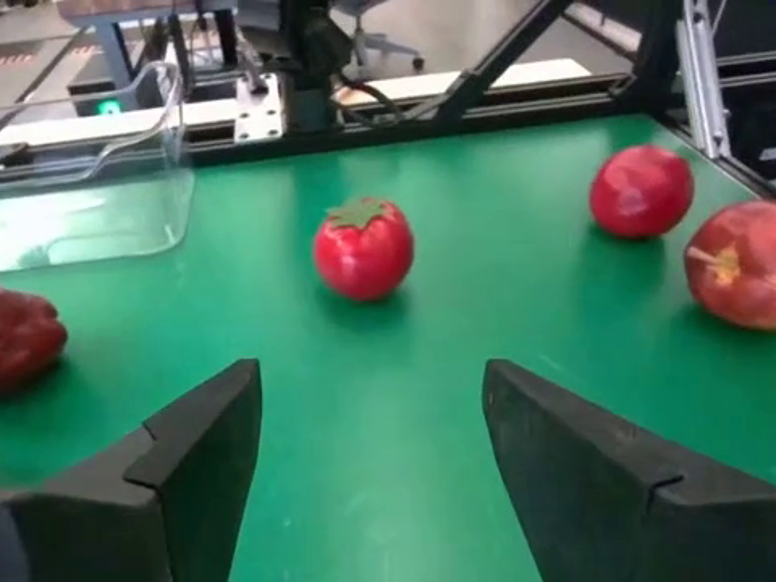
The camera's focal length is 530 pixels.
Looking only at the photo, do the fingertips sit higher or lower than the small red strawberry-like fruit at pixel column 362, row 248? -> lower
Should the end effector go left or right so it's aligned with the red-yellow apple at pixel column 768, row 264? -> right
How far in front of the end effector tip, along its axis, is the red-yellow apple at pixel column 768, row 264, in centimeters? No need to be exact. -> 17 cm
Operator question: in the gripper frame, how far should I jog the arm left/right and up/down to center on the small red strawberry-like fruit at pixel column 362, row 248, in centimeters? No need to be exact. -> right 1 cm / down 3 cm
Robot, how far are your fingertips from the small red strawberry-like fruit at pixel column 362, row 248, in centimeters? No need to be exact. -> 23 cm
